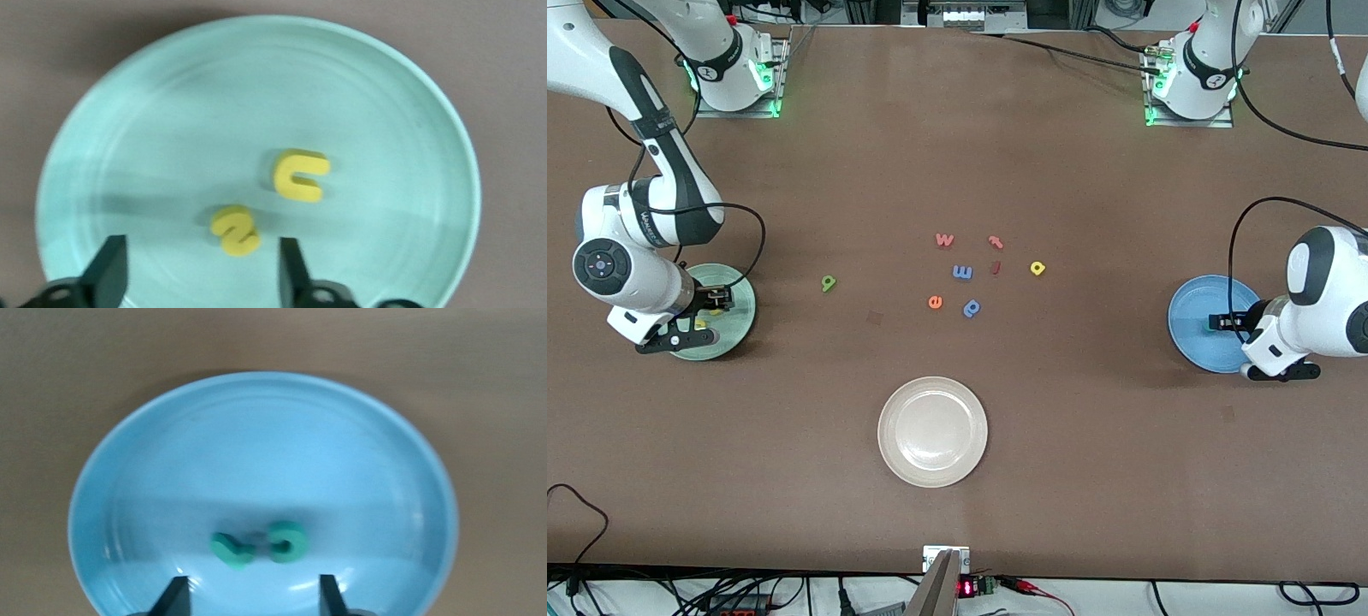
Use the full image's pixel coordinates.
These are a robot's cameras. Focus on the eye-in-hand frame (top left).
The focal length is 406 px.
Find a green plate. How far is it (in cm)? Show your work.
Position in the image: (346, 101)
Endpoints: (38, 242), (465, 131)
Size in pixels = √((465 - 38)² + (242 - 131)²) = 441 px
Real size ≈ 18.7 cm
Distance = focal length × real size / size in pixels = 406 × 18.7 / 441 = 17.2 cm
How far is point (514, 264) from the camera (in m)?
0.222
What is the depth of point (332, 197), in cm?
20.1
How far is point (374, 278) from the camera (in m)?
0.212
